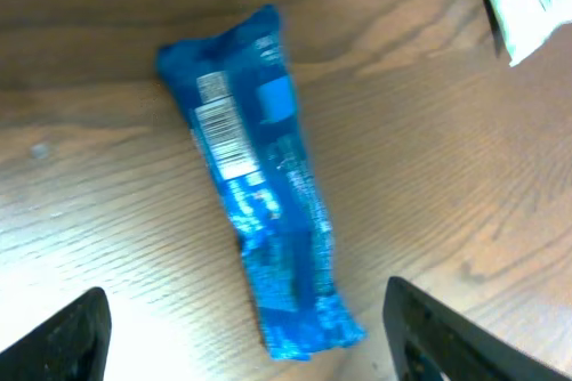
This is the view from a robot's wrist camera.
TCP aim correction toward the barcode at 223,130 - left: 0.8 cm, up: 2.0 cm
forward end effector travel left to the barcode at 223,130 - 9.6 cm
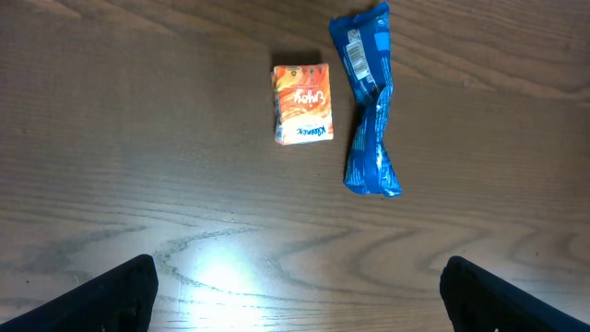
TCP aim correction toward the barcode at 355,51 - right: 5.7 cm, up: 4.5 cm
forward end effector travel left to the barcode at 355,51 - 24.2 cm
